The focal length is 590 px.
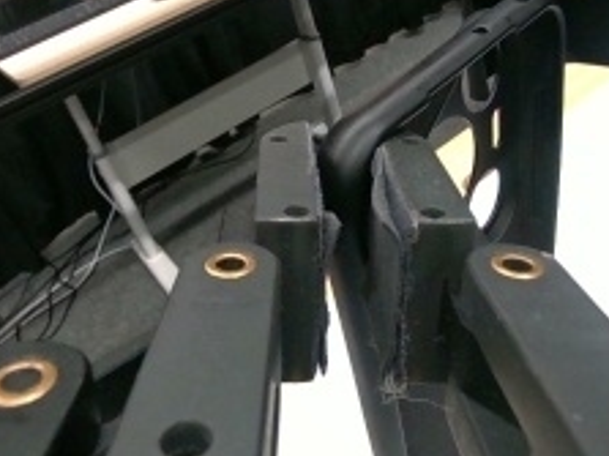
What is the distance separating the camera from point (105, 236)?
6.752ft

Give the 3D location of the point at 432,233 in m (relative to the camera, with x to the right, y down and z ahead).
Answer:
(0.018, 0.001, 0.083)

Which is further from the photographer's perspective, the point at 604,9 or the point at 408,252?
the point at 604,9

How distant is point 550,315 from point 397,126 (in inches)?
2.21

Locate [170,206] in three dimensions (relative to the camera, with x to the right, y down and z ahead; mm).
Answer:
(-475, -79, 2097)

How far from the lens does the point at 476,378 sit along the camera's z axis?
3.09 inches

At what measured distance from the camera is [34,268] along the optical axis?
203.8 cm

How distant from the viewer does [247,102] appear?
1.877m

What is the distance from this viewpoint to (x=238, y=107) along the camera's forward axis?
1.867m

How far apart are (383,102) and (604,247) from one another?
38.1 centimetres

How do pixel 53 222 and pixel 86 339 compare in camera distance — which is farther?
pixel 53 222

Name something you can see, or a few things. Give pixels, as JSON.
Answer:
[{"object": "phone case", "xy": [506, 77]}]

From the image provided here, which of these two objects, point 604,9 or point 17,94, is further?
point 604,9

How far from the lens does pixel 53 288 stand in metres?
1.902

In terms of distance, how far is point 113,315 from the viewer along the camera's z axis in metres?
1.689

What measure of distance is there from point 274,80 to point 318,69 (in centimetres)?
14.6

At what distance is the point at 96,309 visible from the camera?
5.673 ft
